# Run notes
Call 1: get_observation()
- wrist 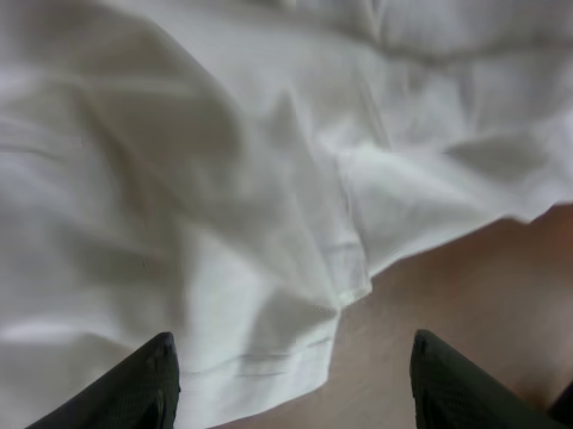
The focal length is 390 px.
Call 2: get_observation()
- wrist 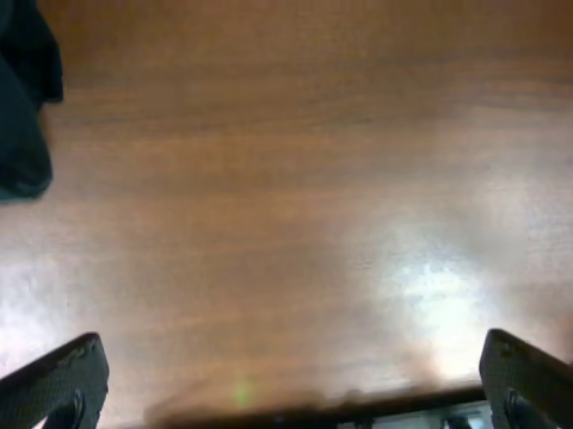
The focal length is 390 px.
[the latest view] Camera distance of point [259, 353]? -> Roughly 0.372 m
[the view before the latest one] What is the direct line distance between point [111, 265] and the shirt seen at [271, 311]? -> Roughly 0.074 m
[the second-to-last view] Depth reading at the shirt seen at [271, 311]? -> Roughly 0.180 m
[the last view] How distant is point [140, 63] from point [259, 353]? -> Roughly 0.269 m
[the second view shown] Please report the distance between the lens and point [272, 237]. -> Roughly 0.321 m
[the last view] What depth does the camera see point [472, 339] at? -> Roughly 0.405 m
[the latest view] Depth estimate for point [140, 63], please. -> Roughly 0.255 m
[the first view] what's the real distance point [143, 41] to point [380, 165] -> Roughly 0.127 m
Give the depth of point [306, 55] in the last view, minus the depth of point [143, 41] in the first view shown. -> 0.135 m
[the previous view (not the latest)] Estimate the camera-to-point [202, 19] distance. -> Roughly 0.141 m
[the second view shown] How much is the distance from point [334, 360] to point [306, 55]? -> Roughly 0.288 m
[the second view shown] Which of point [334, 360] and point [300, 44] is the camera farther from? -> Point [334, 360]
